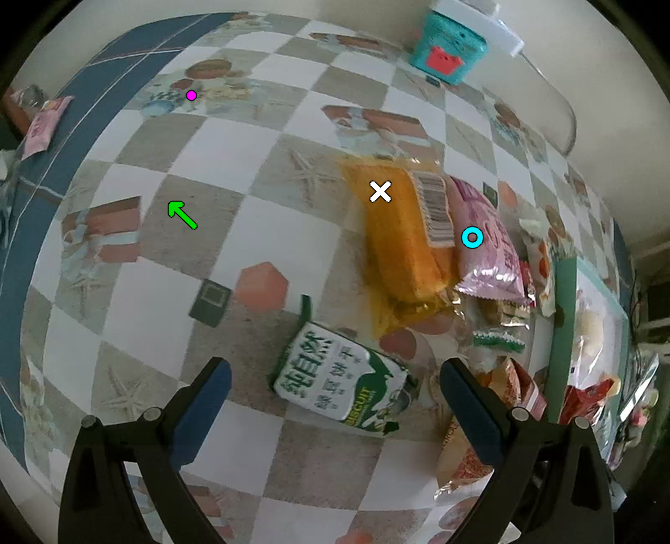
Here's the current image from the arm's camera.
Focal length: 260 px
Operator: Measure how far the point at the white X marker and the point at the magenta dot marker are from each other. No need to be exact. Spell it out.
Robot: eight inches
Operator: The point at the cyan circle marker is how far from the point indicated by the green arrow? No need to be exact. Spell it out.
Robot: seven inches
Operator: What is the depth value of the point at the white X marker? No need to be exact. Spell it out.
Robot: five inches
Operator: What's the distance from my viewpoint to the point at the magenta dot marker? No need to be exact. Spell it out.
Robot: six inches
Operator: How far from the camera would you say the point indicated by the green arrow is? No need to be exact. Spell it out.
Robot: six inches
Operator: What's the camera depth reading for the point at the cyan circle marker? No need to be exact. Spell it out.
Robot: five inches
